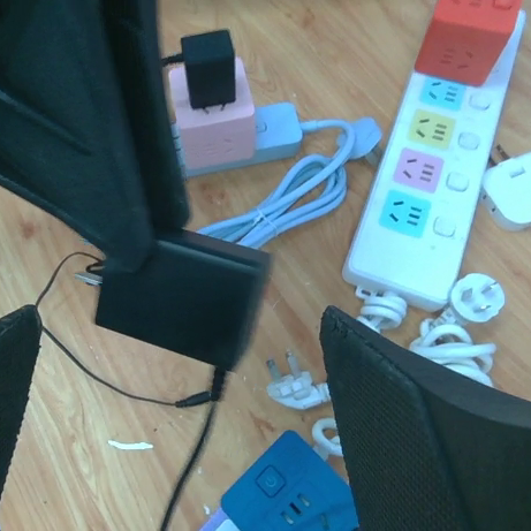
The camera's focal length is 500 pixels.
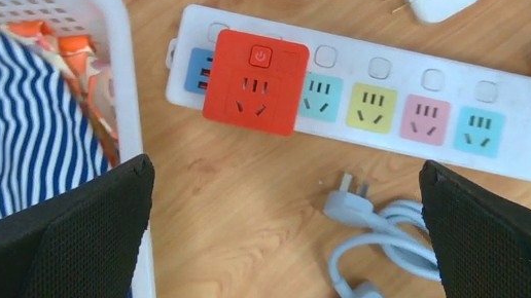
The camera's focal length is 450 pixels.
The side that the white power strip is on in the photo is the right.
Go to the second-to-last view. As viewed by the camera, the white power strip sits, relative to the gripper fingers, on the right.
